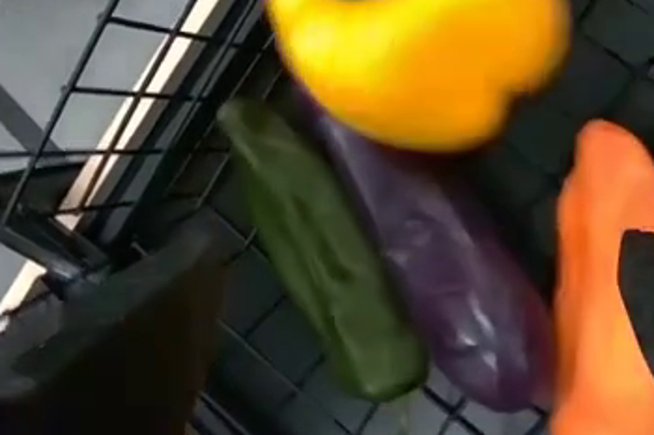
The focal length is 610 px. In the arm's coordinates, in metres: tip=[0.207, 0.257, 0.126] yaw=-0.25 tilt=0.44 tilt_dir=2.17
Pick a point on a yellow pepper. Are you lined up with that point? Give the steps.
Yellow pepper: pixel (417, 6)
Where the gripper would land: (509, 179)
Error right in the image ≈ -0.013 m
Error up in the image ≈ 0.052 m
Image right, in the arm's axes = (cos(yaw), sin(yaw)) = (cos(-0.25), sin(-0.25)) = (0.969, -0.247)
Image up, in the arm's axes = (-sin(yaw), cos(yaw)) = (0.247, 0.969)
Move = error right · image right + error up · image up = -0.013 · (0.969, -0.247) + 0.052 · (0.247, 0.969) = (0.000, 0.054) m
Target = tip + move = (0.207, 0.257) + (0.000, 0.054) = (0.207, 0.311) m
Distance to move = √(0.000² + 0.054²) = 0.054 m
Lined up (within 0.02 m)? 0.054 ≥ 0.02, so no
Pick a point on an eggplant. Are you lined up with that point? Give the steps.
Eggplant: pixel (449, 282)
Where the gripper would land: (509, 179)
Error right in the image ≈ -0.014 m
Error up in the image ≈ -0.030 m
Image right, in the arm's axes = (cos(yaw), sin(yaw)) = (cos(-0.25), sin(-0.25)) = (0.969, -0.247)
Image up, in the arm's axes = (-sin(yaw), cos(yaw)) = (0.247, 0.969)
Move = error right · image right + error up · image up = -0.014 · (0.969, -0.247) + (-0.030) · (0.247, 0.969) = (-0.021, -0.026) m
Target = tip + move = (0.207, 0.257) + (-0.021, -0.026) = (0.186, 0.231) m
Distance to move = √((-0.021)² + (-0.026)²) = 0.033 m
Lined up (within 0.02 m)? 0.033 ≥ 0.02, so no
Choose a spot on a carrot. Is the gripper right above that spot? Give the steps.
Carrot: pixel (602, 297)
Where the gripper would land: (509, 179)
Error right in the image ≈ 0.033 m
Error up in the image ≈ -0.031 m
Image right, in the arm's axes = (cos(yaw), sin(yaw)) = (cos(-0.25), sin(-0.25)) = (0.969, -0.247)
Image up, in the arm's axes = (-sin(yaw), cos(yaw)) = (0.247, 0.969)
Move = error right · image right + error up · image up = 0.033 · (0.969, -0.247) + (-0.031) · (0.247, 0.969) = (0.024, -0.038) m
Target = tip + move = (0.207, 0.257) + (0.024, -0.038) = (0.231, 0.219) m
Distance to move = √(0.024² + (-0.038)²) = 0.045 m
Lined up (within 0.02 m)? 0.045 ≥ 0.02, so no
